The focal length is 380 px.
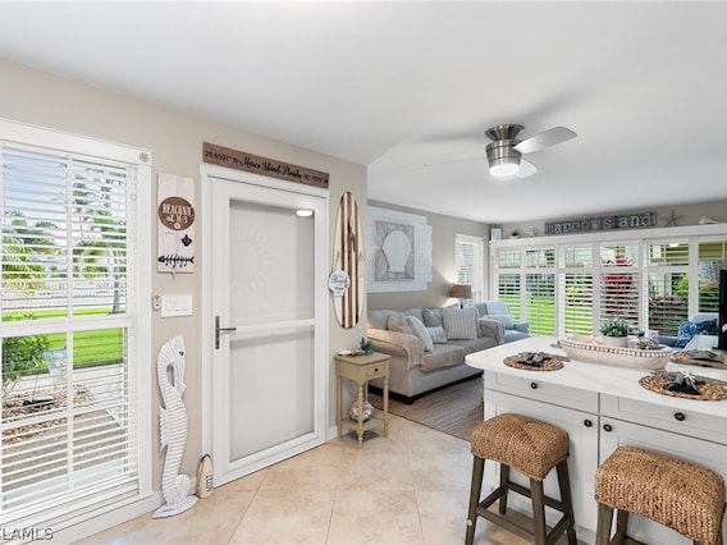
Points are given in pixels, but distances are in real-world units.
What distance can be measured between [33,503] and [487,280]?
22.9 feet

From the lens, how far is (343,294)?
324 cm

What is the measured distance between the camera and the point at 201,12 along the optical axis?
149 cm

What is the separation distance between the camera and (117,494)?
2126 mm

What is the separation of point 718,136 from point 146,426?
440 centimetres

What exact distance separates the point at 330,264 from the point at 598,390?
2094mm

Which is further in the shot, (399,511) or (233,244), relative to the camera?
(233,244)

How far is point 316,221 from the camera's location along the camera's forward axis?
3065mm

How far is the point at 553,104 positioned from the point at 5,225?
2.97 metres

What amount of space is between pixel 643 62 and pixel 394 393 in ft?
11.5

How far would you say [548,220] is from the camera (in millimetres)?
6772

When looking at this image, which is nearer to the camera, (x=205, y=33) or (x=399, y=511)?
(x=205, y=33)

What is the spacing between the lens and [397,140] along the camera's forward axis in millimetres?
2817

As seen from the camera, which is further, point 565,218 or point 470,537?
point 565,218

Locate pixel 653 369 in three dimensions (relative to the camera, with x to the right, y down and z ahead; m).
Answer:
(1.46, 0.49, 1.86)

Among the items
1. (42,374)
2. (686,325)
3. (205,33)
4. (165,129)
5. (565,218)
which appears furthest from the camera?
(565,218)

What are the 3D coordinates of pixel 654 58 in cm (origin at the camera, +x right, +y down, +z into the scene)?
(138, -102, 175)

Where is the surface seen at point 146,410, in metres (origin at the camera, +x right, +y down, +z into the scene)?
(-1.25, 0.80, 2.20)

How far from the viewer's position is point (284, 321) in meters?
2.90

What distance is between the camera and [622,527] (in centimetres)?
165

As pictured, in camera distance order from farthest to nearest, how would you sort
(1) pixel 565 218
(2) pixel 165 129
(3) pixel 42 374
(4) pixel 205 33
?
(1) pixel 565 218 → (2) pixel 165 129 → (3) pixel 42 374 → (4) pixel 205 33

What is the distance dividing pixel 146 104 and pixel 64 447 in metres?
1.92

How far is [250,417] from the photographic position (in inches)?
108
